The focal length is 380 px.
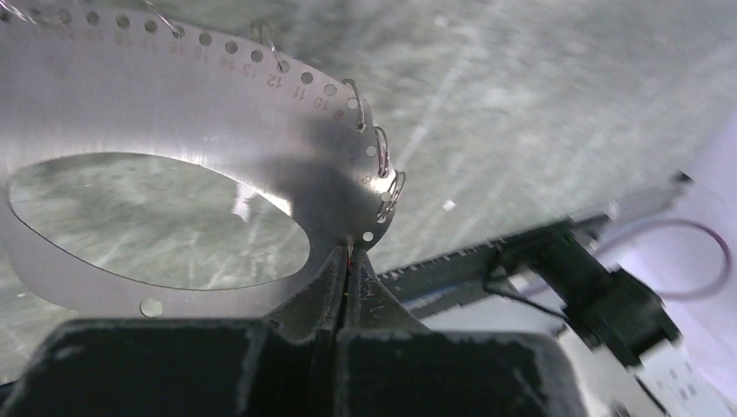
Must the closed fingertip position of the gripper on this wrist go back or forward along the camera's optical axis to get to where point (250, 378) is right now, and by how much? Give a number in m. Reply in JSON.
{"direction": "back", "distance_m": 0.116}

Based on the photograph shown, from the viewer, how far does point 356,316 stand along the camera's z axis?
0.08m

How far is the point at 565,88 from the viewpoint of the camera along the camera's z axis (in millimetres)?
293

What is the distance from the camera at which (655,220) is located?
622 millimetres

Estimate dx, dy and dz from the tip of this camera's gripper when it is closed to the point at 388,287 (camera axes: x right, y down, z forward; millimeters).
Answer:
(27, 59, 230)

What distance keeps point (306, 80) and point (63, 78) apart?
9.0cm

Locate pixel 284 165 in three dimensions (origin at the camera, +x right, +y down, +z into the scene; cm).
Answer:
(-3.5, -1.9, 15.8)

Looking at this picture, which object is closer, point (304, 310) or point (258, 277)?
point (304, 310)

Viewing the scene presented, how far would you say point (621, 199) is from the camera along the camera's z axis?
0.50 metres

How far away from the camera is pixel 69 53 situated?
134mm

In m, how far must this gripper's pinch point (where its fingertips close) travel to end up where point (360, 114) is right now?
0.06

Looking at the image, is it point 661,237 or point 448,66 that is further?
point 661,237

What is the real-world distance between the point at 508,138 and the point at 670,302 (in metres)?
0.57

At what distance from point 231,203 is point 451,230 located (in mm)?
212

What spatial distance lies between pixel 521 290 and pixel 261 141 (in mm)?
505

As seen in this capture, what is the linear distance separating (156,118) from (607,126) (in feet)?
1.25

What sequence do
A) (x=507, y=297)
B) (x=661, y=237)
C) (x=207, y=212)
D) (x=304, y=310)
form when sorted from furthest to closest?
(x=661, y=237)
(x=507, y=297)
(x=207, y=212)
(x=304, y=310)

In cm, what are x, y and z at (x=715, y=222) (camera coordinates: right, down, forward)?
(52.3, 1.8, 55.7)

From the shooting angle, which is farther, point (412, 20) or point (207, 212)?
point (207, 212)

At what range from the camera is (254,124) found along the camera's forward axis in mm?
154

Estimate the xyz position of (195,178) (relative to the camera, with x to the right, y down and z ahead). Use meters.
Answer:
(-0.094, -0.018, 0.205)

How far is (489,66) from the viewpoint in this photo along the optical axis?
244mm

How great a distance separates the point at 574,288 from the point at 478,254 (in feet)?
0.41

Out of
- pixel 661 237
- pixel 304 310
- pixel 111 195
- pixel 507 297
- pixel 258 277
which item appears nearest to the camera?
pixel 304 310

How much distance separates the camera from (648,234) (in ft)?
2.11

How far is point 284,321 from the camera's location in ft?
0.26

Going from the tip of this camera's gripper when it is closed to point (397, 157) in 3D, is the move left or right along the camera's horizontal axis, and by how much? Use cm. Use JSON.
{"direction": "right", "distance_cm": 2.7}
